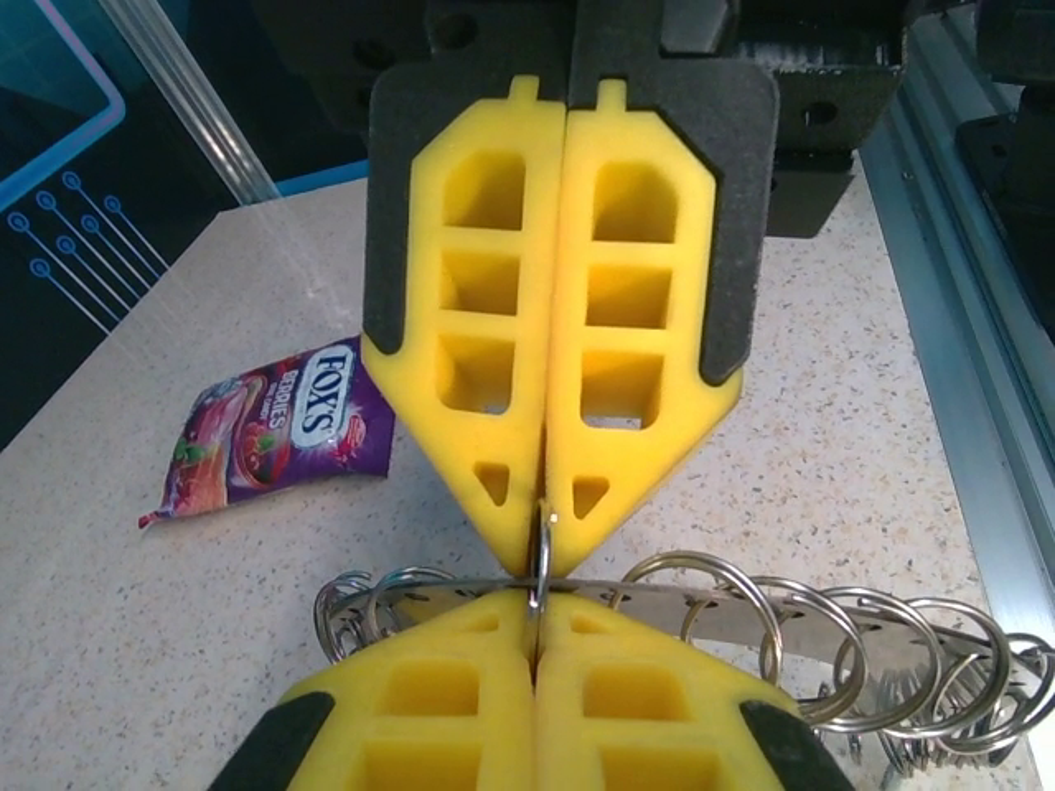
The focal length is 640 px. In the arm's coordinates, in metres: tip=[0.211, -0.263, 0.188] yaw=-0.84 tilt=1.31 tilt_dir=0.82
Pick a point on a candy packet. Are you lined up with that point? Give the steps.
Candy packet: pixel (290, 421)
Spot straight below the gripper: (536, 630)
Error right in the picture ≈ -0.208 m
Error up in the picture ≈ 0.234 m
Picture right, in the arm's axes = (cos(yaw), sin(yaw)) = (cos(-0.84), sin(-0.84)) = (0.667, -0.745)
Picture up, in the arm's axes = (-sin(yaw), cos(yaw)) = (0.745, 0.667)
Move = error right · picture right + error up · picture up = -0.208 · (0.667, -0.745) + 0.234 · (0.745, 0.667) = (0.036, 0.311) m
Goal = tip + move = (0.211, -0.263) + (0.036, 0.311) = (0.247, 0.048) m
Distance to move = √(0.036² + 0.311²) = 0.313 m
Lined up (within 0.02 m)? 0.313 ≥ 0.02, so no
